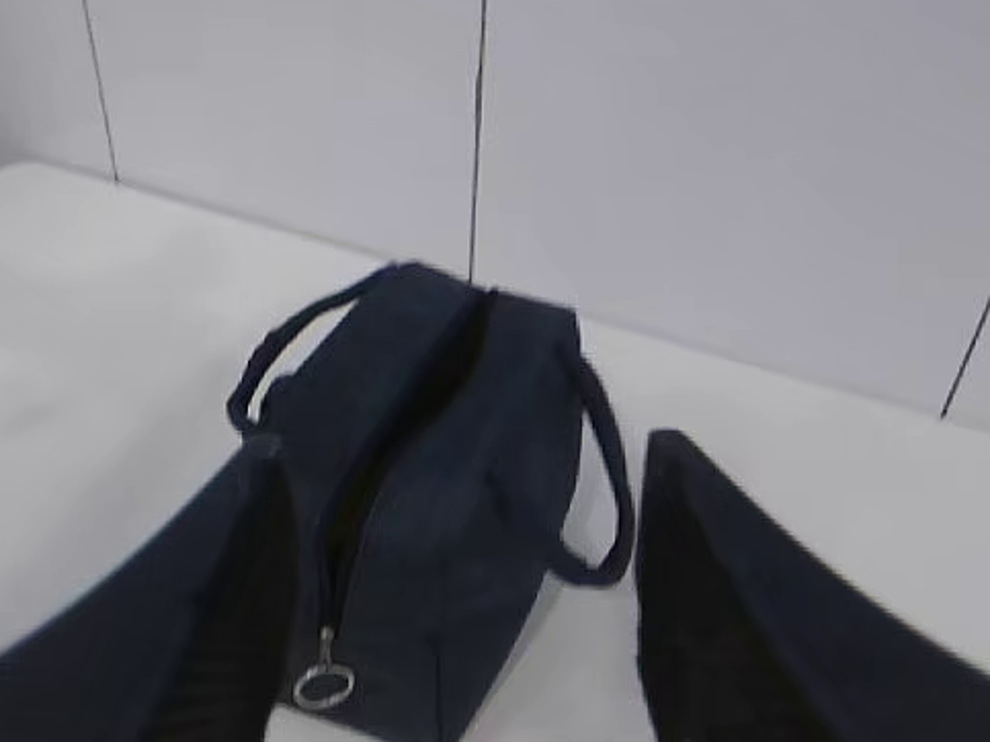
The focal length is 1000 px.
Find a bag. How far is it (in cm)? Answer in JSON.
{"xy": [431, 421], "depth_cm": 48.0}
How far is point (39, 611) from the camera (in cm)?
60.2
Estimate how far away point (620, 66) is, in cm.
72.2
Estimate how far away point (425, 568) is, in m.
0.45
